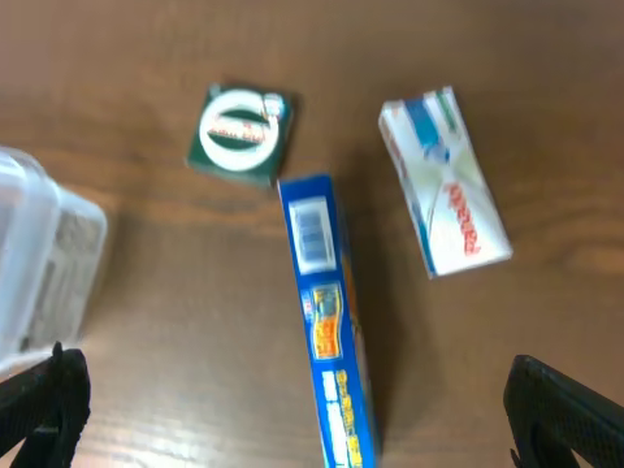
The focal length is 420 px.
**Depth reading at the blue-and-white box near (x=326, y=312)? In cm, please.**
20.1

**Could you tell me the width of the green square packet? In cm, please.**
6.4

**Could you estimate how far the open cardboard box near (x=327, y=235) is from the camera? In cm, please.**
no open cardboard box in view

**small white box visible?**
yes

